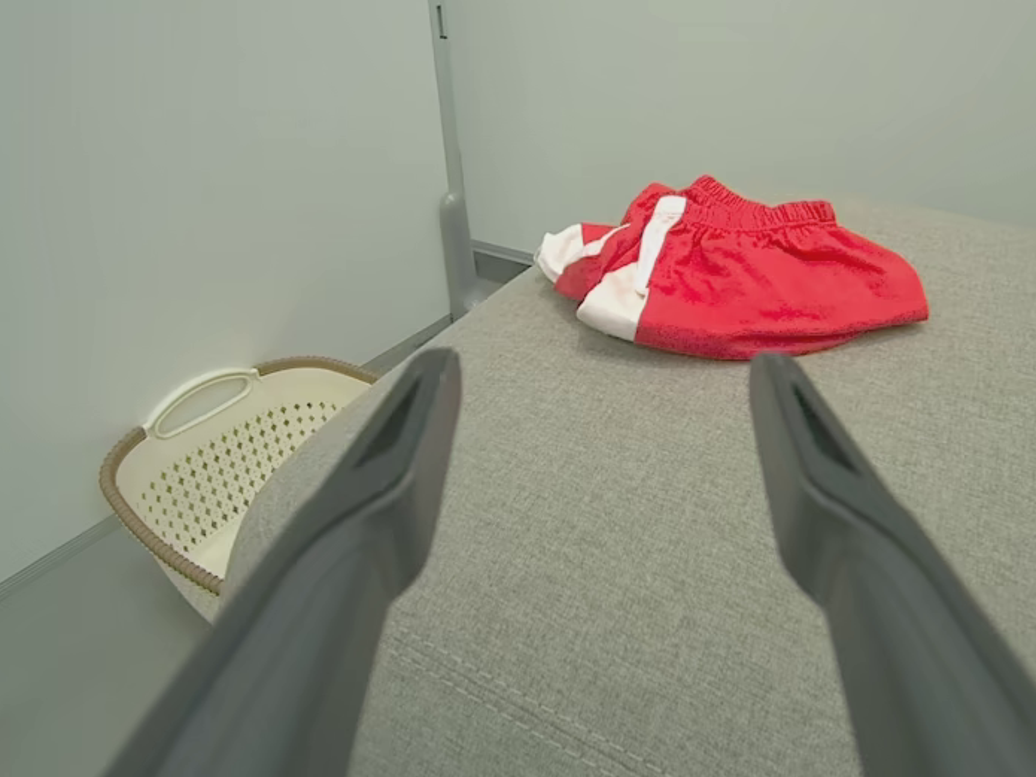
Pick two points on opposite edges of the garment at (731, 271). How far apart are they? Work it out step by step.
Physical span ≈ 22.0 cm
Edge pixels: (550, 235), (927, 311)
Span in the image = √((927 − 550)² + (311 − 235)²) = 385 px
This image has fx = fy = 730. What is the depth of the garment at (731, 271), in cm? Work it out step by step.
Distance = focal length × physical span ÷ span in the image = 730 × 22.0 ÷ 385 = 41.7 cm
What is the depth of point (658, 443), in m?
0.325
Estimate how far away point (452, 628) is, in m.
0.271
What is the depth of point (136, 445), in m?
0.679
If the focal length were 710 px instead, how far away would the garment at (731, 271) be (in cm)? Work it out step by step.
Distance = focal length × physical span ÷ span in the image = 710 × 22.0 ÷ 385 = 40.6 cm
